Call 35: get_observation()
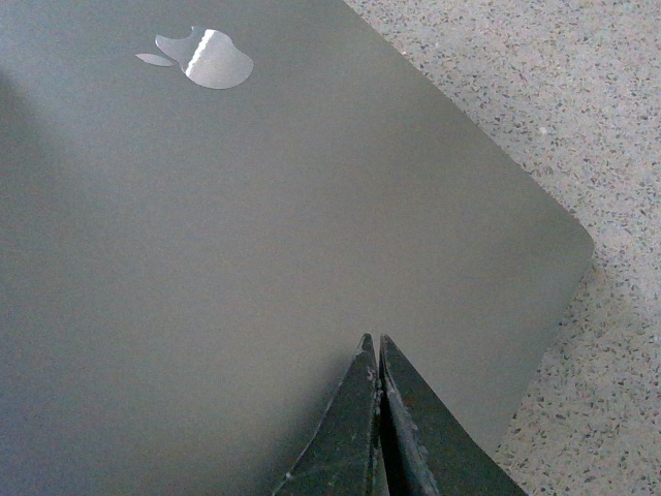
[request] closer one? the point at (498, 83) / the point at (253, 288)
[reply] point at (253, 288)
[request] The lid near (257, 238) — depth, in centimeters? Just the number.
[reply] 11.8
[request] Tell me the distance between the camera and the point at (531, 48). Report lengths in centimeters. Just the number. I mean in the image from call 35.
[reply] 23.2
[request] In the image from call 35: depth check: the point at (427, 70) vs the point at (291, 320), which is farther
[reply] point at (427, 70)
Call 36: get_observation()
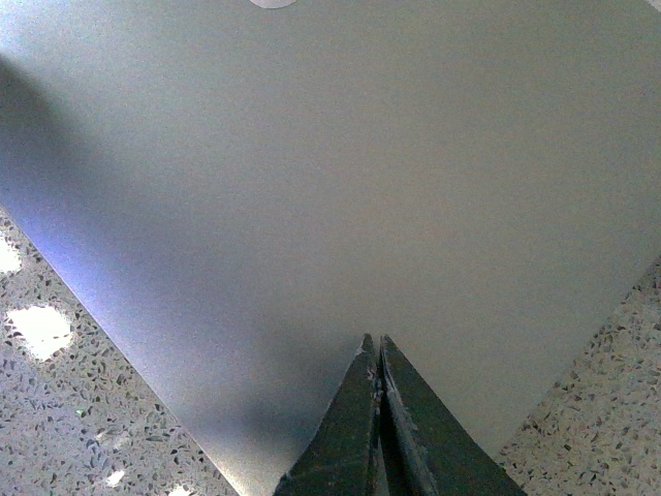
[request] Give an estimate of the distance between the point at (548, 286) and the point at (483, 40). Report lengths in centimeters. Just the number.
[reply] 8.9
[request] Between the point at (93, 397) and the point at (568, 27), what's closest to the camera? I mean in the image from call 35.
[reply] point at (93, 397)
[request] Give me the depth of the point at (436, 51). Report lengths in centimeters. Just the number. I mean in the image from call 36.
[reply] 14.4
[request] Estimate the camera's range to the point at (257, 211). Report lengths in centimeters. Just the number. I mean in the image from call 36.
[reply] 12.6
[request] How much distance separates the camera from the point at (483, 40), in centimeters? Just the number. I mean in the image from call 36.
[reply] 14.6
